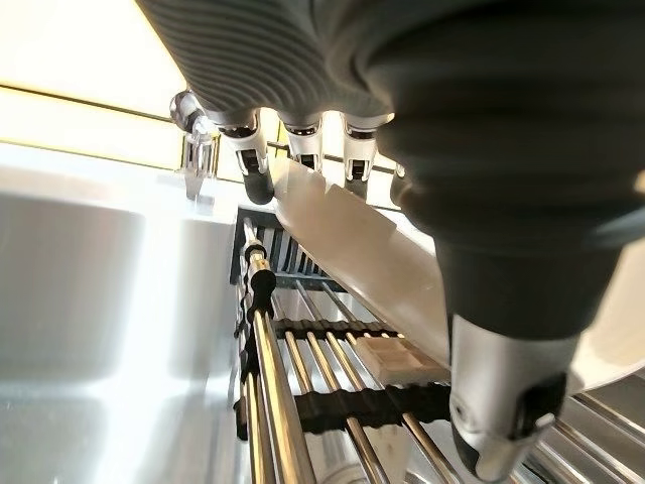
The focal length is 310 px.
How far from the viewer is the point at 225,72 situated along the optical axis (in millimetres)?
75

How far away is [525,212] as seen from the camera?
5.0 cm

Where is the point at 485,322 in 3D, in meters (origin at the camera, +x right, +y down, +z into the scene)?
(0.031, 0.012, 0.063)

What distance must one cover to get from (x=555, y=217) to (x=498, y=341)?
2.7 centimetres

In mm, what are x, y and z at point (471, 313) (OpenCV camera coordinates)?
(29, 11, 64)

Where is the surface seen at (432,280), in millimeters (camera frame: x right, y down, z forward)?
(31, 6, 95)

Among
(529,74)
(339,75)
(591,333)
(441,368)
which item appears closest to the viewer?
(529,74)

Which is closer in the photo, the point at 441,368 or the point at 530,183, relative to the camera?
the point at 530,183

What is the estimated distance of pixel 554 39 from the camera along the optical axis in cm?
3.9

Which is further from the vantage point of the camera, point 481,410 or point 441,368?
point 441,368

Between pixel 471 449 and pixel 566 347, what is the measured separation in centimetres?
3.7

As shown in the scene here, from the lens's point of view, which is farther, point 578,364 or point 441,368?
point 441,368

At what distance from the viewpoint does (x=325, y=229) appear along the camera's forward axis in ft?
0.365

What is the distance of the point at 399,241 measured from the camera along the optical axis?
0.320 feet

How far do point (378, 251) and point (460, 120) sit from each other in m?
0.055

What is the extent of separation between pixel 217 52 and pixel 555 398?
0.105 meters

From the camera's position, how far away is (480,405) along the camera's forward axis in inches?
2.86

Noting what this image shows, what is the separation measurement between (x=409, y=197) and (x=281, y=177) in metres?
0.093

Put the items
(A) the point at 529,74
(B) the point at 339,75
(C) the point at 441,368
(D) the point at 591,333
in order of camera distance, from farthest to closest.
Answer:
(C) the point at 441,368, (D) the point at 591,333, (B) the point at 339,75, (A) the point at 529,74

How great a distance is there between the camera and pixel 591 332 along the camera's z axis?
0.088m

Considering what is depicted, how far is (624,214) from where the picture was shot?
0.155 feet

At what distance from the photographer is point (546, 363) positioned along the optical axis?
0.063 m

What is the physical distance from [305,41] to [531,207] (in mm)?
52
